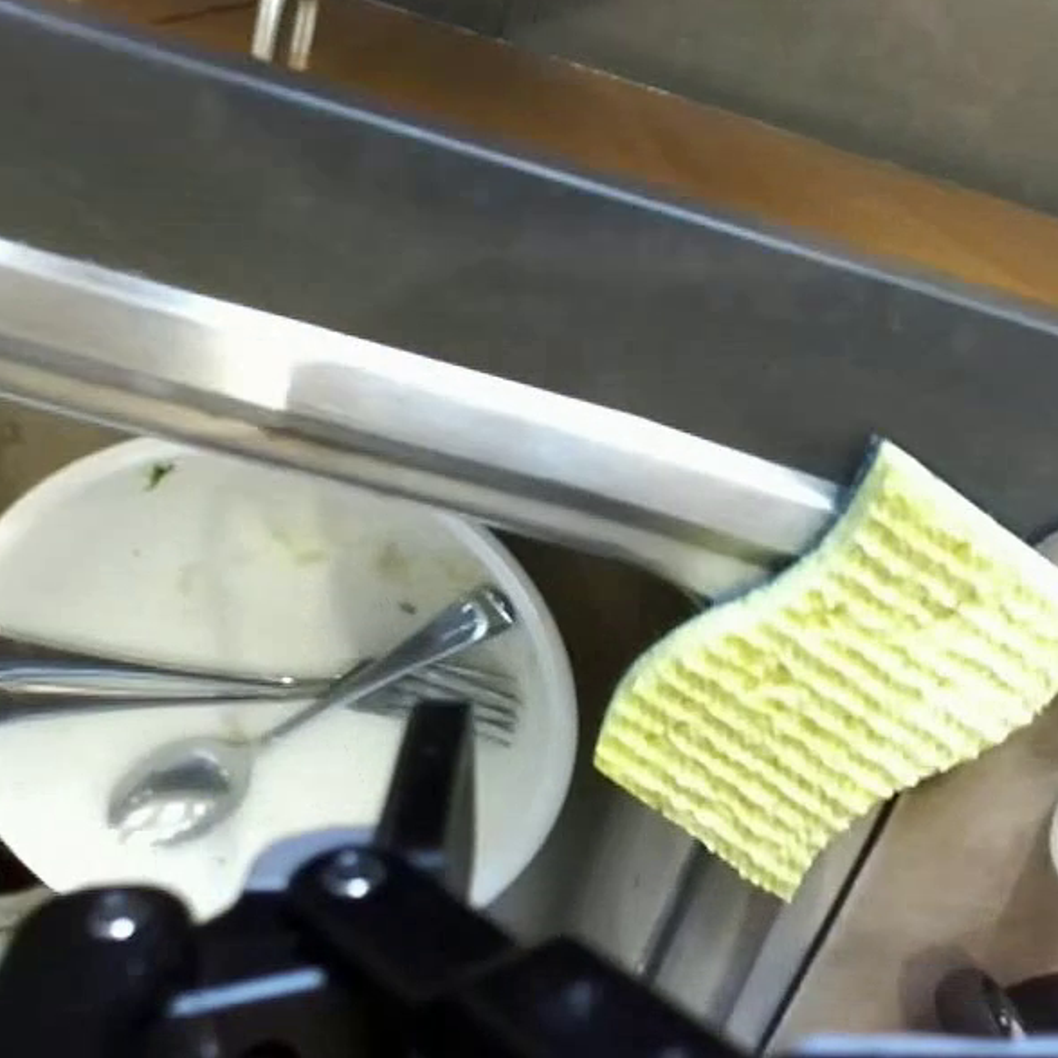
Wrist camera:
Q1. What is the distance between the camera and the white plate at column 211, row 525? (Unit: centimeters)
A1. Around 44 cm.

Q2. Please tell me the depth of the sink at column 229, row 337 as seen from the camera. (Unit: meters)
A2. Around 0.29 m.

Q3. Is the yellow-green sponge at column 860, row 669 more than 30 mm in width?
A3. Yes.

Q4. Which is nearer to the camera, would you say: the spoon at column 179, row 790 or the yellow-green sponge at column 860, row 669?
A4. The yellow-green sponge.

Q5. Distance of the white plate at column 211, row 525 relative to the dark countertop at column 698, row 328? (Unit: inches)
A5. Around 8 in.

